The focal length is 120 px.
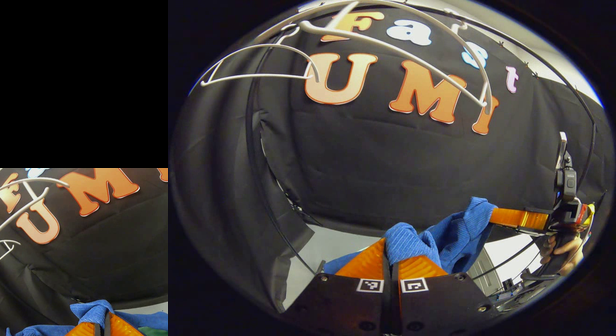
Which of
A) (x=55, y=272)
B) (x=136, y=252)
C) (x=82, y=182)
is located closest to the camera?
(x=82, y=182)

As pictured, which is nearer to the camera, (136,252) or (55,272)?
(136,252)

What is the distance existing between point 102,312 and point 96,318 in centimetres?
1.6

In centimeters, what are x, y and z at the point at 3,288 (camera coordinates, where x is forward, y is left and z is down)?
(84.0, 75.0, 33.8)

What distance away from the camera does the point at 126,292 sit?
36.08 inches

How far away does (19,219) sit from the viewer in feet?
2.274

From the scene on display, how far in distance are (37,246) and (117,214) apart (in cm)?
57.0

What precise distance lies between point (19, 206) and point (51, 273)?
1.982 feet

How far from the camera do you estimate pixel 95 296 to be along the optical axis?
37.92 inches

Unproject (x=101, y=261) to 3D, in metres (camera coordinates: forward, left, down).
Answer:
(0.797, -0.122, 0.075)

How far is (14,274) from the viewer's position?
2.727 feet

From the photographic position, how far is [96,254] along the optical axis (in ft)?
2.544

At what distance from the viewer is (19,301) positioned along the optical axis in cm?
88.4

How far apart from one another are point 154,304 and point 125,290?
0.439 m

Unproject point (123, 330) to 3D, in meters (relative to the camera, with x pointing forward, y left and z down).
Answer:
(0.083, -0.035, 0.083)

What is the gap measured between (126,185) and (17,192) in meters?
0.702

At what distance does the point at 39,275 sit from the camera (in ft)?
2.815

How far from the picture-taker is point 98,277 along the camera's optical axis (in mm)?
861

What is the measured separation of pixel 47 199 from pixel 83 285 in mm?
768

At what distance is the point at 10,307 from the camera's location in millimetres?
826

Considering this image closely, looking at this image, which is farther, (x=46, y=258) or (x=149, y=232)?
(x=46, y=258)

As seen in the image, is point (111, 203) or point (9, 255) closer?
point (111, 203)

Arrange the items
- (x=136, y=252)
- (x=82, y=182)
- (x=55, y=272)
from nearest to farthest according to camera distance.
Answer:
(x=82, y=182) < (x=136, y=252) < (x=55, y=272)
